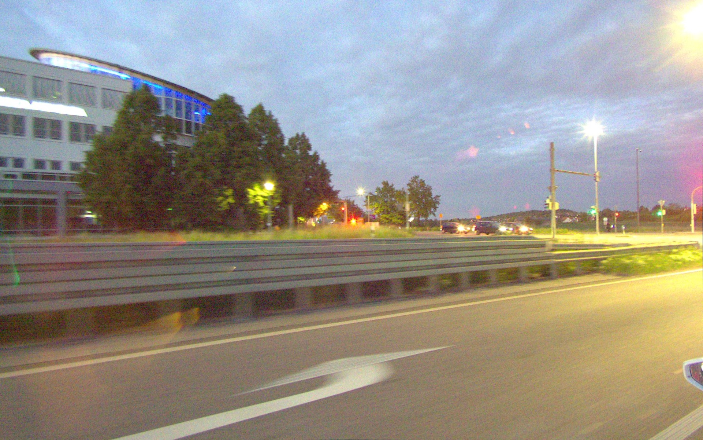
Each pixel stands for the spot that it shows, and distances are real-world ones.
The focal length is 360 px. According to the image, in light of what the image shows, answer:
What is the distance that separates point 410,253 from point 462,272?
1.55 meters

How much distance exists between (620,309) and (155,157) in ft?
98.4

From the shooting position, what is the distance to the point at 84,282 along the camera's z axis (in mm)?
4177

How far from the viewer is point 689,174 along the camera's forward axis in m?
18.0

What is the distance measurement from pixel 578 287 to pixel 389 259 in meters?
5.03

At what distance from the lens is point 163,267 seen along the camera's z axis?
4669 mm

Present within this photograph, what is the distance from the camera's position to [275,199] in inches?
1190

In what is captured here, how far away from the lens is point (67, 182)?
30.1m

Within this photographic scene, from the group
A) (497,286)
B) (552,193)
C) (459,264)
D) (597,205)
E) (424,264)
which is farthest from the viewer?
(597,205)

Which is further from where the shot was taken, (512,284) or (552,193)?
(552,193)

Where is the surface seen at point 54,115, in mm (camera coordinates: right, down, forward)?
(-28068, -9647, 33757)

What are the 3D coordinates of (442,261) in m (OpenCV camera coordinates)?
(1.81, 0.77, 7.33)

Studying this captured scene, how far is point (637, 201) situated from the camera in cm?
5673

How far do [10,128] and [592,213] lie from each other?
58.4m

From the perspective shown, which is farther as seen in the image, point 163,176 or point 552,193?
point 552,193

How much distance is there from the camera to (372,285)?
7.46 m

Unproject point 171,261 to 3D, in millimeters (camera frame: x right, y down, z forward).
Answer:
(-2407, 489, 4760)

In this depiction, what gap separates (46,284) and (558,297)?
27.0 feet

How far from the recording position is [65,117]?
34.2 m

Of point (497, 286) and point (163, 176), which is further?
point (163, 176)

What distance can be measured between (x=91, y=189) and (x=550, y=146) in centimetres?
3704

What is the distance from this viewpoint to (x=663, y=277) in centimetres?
1015

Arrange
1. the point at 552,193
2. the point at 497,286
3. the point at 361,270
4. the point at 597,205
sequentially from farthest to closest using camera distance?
the point at 597,205 → the point at 552,193 → the point at 497,286 → the point at 361,270
